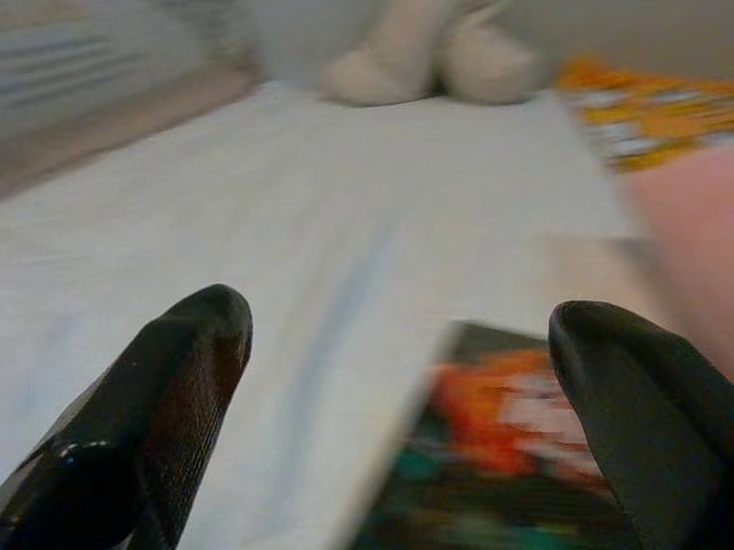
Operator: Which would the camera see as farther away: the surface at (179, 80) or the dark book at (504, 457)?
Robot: surface at (179, 80)
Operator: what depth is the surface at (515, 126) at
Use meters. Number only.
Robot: 0.792
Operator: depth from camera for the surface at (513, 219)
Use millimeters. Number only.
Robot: 505
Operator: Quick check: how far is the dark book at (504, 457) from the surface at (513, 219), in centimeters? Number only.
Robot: 31.1
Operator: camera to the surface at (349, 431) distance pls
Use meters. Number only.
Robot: 0.277
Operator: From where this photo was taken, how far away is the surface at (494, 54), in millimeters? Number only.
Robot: 885
